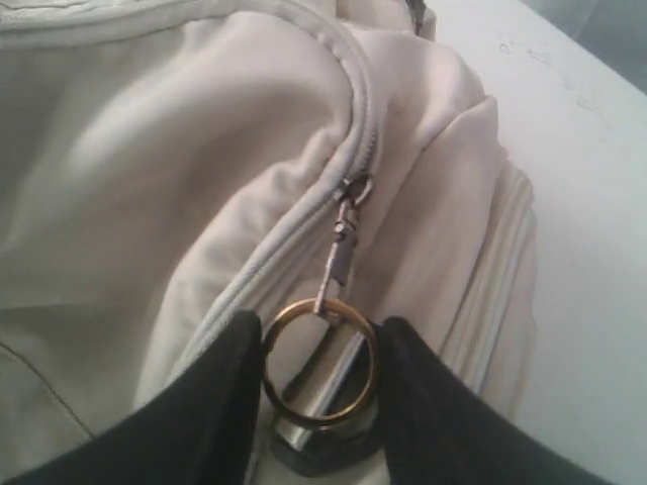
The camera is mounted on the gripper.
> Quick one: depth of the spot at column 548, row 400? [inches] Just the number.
12.3
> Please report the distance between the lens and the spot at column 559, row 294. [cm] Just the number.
33.0
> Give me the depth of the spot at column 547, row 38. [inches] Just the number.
15.0
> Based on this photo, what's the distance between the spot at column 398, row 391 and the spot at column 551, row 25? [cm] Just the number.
38.1
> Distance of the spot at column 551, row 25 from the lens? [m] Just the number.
0.383
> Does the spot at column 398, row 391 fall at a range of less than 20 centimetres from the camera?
Yep
